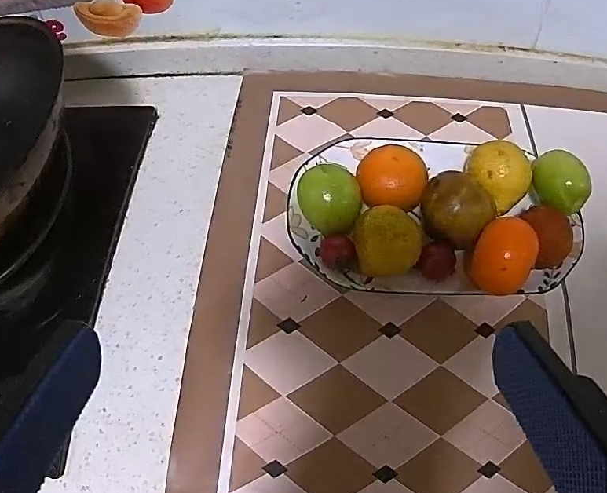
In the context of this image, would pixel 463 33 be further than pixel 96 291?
Yes

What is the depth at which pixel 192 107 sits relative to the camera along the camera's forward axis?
0.519m

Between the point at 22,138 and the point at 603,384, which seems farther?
the point at 22,138

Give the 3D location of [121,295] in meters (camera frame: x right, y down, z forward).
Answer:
(-0.165, 0.048, 0.416)

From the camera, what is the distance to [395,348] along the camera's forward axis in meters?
0.387

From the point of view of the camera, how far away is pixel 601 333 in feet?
1.242

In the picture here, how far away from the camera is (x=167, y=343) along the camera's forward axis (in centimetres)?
39.4

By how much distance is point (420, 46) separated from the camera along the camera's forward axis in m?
0.495

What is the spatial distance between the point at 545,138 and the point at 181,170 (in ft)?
1.316

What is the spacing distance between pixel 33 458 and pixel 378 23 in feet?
1.688

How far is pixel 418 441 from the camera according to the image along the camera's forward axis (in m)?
0.350

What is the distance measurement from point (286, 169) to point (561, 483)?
0.420m

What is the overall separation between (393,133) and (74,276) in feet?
1.155

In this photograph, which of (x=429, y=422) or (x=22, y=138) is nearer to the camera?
(x=429, y=422)

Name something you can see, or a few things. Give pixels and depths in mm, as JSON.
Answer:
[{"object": "yellow pear", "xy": [497, 166], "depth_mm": 389}, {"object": "oval patterned plate", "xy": [564, 271], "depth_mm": 380}, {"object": "brownish fruit", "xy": [458, 209], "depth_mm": 370}]

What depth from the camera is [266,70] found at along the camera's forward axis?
535mm

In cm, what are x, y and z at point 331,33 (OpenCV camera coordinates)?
(3.3, -23.7, 50.0)

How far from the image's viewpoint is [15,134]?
414 mm
